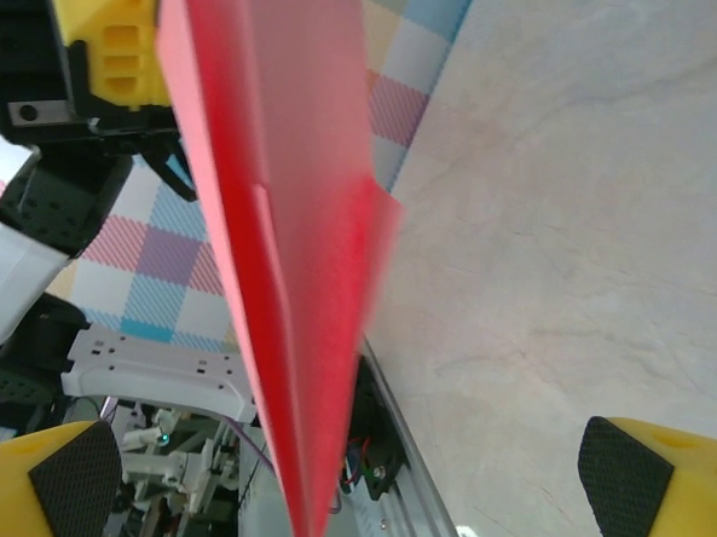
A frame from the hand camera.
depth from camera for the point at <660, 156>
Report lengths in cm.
around 31.1 cm
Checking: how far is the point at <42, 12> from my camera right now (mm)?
around 167 mm
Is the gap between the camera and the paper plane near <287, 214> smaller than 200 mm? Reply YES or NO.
YES
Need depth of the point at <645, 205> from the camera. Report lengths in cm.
around 31.3 cm
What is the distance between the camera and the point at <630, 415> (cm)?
around 28.1 cm
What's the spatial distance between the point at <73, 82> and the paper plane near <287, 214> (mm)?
around 96 mm
